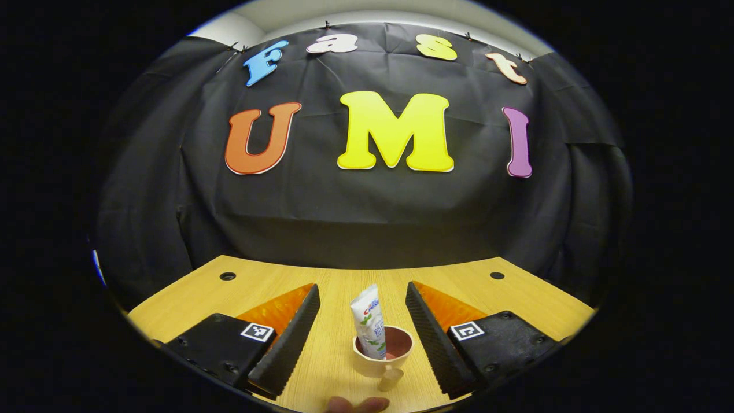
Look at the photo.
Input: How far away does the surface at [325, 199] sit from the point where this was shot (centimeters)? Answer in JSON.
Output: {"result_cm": 49.7}
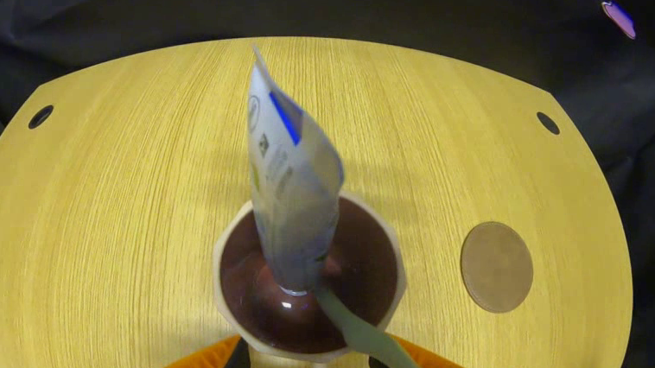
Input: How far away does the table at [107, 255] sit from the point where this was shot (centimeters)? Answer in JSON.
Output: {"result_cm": 19.9}
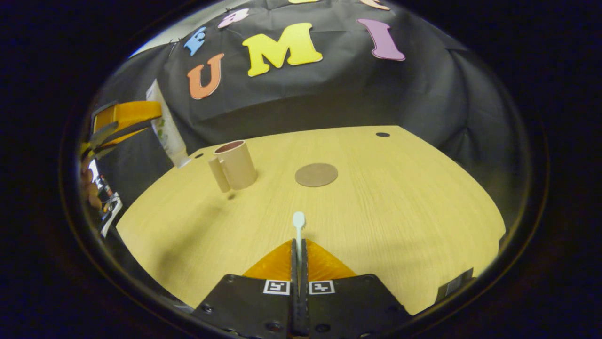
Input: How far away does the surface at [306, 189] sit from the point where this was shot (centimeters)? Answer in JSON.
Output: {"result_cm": 29.4}
